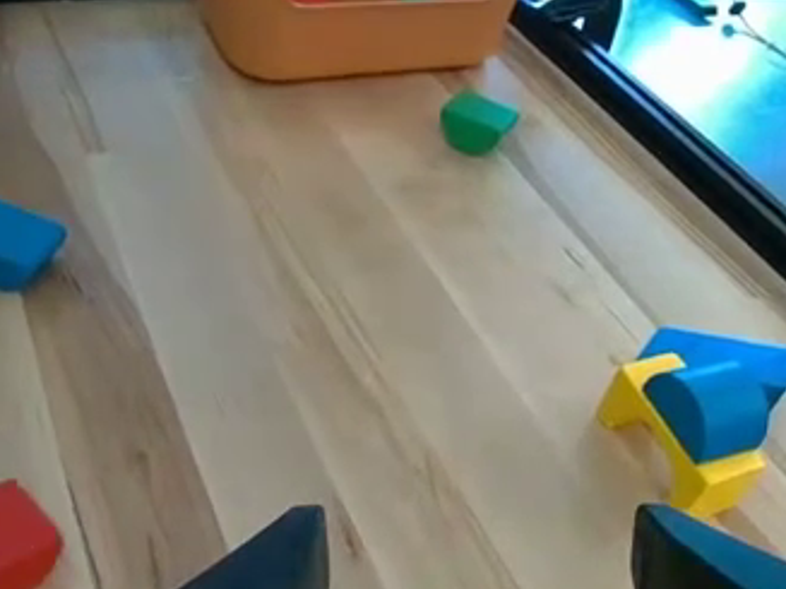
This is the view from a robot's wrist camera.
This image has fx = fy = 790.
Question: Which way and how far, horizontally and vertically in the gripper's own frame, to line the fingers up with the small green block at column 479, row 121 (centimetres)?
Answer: The alignment correction needed for the small green block at column 479, row 121 in the tool frame is 2.3 cm to the right and 4.9 cm up.

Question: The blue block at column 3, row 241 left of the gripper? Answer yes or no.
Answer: yes

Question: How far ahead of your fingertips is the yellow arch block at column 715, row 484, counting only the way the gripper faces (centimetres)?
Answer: Along the tool axis, the yellow arch block at column 715, row 484 sits beyond the tool tip by 15.8 cm.

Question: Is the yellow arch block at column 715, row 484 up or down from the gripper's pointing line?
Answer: In the gripper frame, pointing straight at the yellow arch block at column 715, row 484 requires the gripper to move down.

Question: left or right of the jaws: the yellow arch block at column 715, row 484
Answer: In the photo, the yellow arch block at column 715, row 484 is found to the right of the gripper.

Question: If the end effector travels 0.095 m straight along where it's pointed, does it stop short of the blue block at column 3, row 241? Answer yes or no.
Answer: yes

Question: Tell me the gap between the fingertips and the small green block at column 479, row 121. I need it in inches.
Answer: The Euclidean distance from the gripper fingertips to the small green block at column 479, row 121 is 14.4 in.

